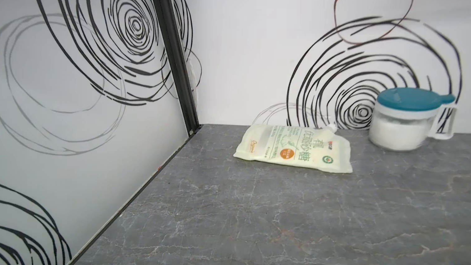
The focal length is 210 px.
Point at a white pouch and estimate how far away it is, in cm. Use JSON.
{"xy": [294, 146], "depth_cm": 40.2}
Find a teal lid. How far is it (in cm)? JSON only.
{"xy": [402, 98], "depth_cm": 34.6}
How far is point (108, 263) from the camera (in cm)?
27.8
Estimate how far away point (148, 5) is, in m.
0.462
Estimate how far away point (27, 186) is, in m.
0.293
